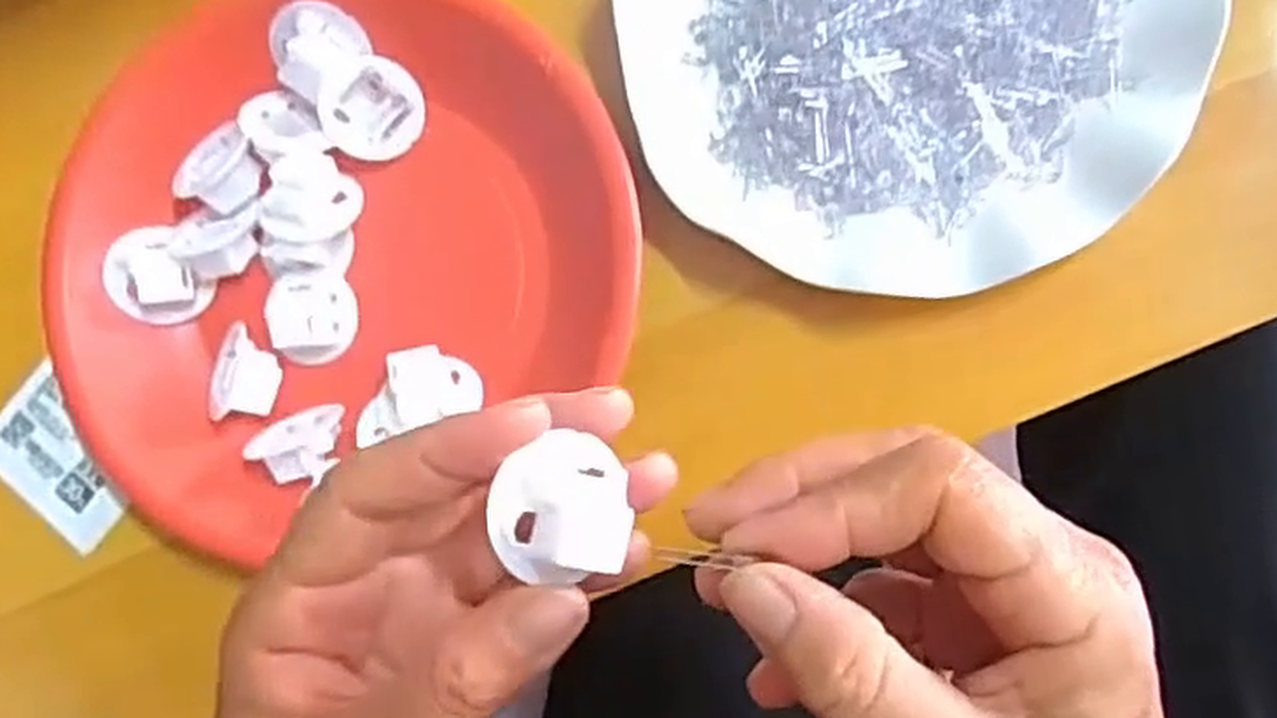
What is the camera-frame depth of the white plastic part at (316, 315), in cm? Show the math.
Edge pixels: (264, 320), (358, 320)
Actual size parallel to the image plane ≈ 3.2 cm
Apparent size = 358 - 264 = 94 px
Focal length ≈ 1010 px
Distance = focal length × actual size / apparent size = 1010 × 3.2 / 94 = 34.4 cm
